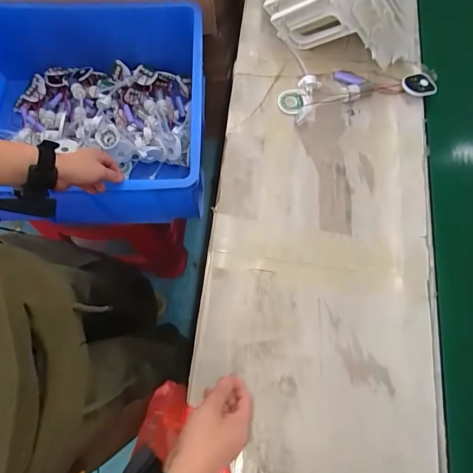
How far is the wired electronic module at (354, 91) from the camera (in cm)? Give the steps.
Edges: (276, 105), (432, 75)
True size ≈ 28.9 cm
Size in pixels = √((432 − 276)² + (105 − 75)²) = 159 px
Focal length ≈ 360 px
Distance = focal length × true size ÷ size in pixels = 360 × 28.9 ÷ 159 = 65.4 cm
